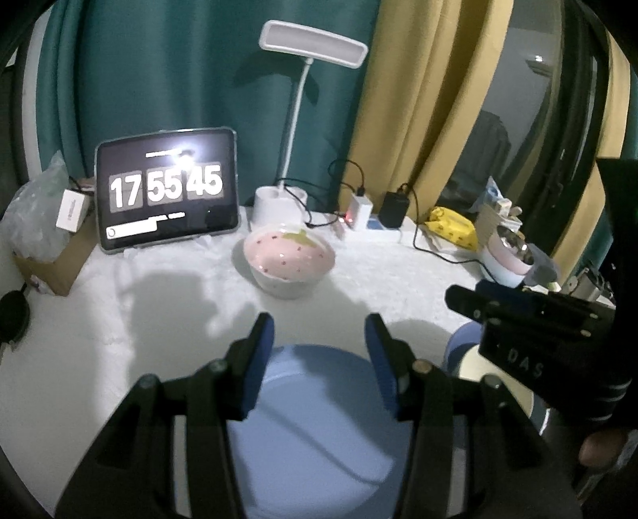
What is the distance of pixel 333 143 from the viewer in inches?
17.57

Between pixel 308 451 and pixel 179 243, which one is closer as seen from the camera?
pixel 308 451

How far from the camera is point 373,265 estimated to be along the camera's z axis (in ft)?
1.340

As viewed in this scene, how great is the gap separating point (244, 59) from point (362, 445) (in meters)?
0.509

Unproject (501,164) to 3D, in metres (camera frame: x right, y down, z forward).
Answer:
(0.896, -0.462, 0.881)

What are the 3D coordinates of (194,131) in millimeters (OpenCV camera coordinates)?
(-197, -202, 313)

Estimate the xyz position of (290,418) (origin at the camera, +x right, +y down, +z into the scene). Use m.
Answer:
(-0.026, 0.146, 0.190)

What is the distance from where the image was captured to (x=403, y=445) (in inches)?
6.78

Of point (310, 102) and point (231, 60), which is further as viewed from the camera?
point (310, 102)

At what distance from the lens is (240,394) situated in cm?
6.8

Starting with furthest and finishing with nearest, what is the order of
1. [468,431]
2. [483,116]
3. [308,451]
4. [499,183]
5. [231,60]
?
1. [499,183]
2. [483,116]
3. [231,60]
4. [308,451]
5. [468,431]

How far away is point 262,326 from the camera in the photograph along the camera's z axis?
0.338 feet

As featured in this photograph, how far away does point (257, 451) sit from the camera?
156mm

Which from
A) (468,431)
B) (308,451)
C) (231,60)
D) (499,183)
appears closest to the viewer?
(468,431)

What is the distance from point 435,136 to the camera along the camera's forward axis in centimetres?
40.6

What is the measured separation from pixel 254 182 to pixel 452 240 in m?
0.427

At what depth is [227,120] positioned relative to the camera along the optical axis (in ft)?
1.118

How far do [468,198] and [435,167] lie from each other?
0.597 meters

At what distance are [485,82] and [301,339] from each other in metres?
0.551

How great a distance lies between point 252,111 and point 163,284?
0.293 m

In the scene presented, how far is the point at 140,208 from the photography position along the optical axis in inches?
11.45

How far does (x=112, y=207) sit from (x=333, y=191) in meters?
0.419
